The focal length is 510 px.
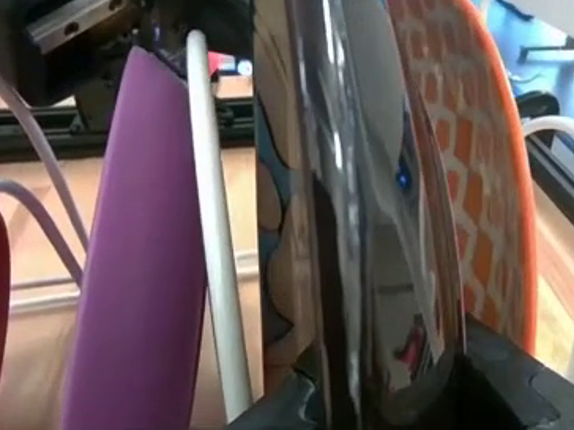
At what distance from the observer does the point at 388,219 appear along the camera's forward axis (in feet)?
0.223

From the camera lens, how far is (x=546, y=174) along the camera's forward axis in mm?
410

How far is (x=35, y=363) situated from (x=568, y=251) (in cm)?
34.5

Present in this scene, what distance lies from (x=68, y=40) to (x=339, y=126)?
0.169m

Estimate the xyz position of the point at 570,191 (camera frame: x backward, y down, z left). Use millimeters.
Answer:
(-384, -20, -228)

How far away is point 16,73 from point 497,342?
0.187 meters

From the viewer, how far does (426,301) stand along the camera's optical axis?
6.9cm

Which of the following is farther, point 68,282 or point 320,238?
point 68,282

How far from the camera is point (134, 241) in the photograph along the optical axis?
11.3 centimetres

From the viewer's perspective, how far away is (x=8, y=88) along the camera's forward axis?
211mm

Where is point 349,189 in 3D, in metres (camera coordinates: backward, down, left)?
(-0.066, -0.003, -0.008)

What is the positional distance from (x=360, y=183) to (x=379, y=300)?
1.5cm

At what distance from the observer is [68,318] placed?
0.324 meters

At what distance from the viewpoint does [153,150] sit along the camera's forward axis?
0.126m

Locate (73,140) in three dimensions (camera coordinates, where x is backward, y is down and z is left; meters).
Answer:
(-0.490, -0.065, 0.184)

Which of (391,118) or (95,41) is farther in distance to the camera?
(95,41)

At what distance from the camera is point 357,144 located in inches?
2.65

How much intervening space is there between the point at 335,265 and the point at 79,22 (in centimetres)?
17.5

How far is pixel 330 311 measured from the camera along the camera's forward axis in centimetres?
6.5

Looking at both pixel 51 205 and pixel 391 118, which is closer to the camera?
pixel 391 118

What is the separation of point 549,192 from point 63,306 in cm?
36.7

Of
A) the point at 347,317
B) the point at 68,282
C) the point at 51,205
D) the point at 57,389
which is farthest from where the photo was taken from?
the point at 51,205

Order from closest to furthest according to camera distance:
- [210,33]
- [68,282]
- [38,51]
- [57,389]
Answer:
[38,51], [210,33], [57,389], [68,282]
